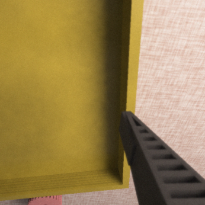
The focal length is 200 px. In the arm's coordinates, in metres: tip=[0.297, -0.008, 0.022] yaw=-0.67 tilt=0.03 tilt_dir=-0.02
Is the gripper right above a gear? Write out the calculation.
Gear: at (45, 204)
Going straight down, the gripper lands at: (46, 78)
Gap right in the picture ≈ -0.013 m
Gap up in the picture ≈ -0.171 m
Picture right, in the arm's axes = (cos(yaw), sin(yaw)) = (cos(-0.67), sin(-0.67)) = (0.784, -0.621)
Picture up, in the arm's axes = (-sin(yaw), cos(yaw)) = (0.621, 0.784)
Move = gap right × picture right + gap up × picture up = -0.013 × (0.784, -0.621) + (-0.171) × (0.621, 0.784) = (-0.116, -0.126) m
New position = tip + move = (0.297, -0.008) + (-0.116, -0.126) = (0.181, -0.134) m
Length of the move = √((-0.116)² + (-0.126)²) = 0.171 m
Lined up (within 0.02 m)? 0.171 ≥ 0.02, so no
